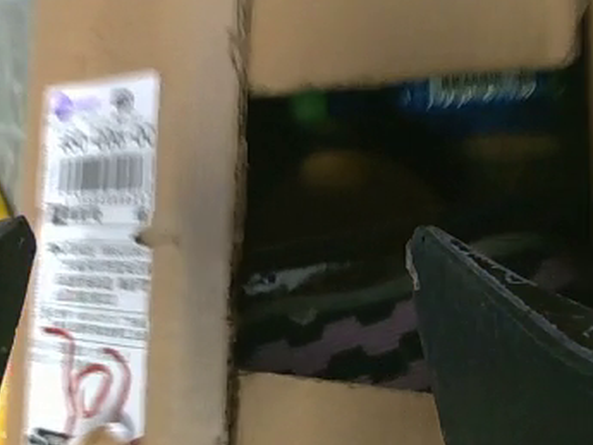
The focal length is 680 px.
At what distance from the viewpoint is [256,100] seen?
0.604 feet

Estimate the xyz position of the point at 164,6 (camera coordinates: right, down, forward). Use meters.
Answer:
(-0.041, -0.067, 0.201)

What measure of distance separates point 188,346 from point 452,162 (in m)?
0.088

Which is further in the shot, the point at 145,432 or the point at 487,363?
the point at 145,432

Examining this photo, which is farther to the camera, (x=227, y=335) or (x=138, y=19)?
(x=138, y=19)

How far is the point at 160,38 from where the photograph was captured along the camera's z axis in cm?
20.1

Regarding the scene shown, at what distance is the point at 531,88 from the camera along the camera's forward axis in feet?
0.497

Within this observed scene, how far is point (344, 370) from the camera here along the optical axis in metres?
0.169

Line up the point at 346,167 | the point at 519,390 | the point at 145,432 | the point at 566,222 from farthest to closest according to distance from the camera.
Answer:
1. the point at 145,432
2. the point at 346,167
3. the point at 566,222
4. the point at 519,390

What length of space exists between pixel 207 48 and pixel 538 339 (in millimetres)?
135

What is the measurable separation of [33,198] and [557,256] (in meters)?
0.164

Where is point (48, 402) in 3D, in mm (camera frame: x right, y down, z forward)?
(-78, 57, 213)

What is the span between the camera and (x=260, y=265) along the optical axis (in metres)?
0.183

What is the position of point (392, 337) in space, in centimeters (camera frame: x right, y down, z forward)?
(2.2, 2.7, 16.5)

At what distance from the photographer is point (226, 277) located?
18.6cm

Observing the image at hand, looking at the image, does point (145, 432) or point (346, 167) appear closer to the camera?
point (346, 167)

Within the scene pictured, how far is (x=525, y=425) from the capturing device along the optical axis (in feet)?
0.307

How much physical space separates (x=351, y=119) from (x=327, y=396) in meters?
0.068

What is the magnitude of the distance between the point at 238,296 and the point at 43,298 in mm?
75

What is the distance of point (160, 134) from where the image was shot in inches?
7.87

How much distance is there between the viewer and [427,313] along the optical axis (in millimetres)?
142

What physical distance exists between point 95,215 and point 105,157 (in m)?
0.019

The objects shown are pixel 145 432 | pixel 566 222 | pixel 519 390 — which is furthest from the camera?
pixel 145 432
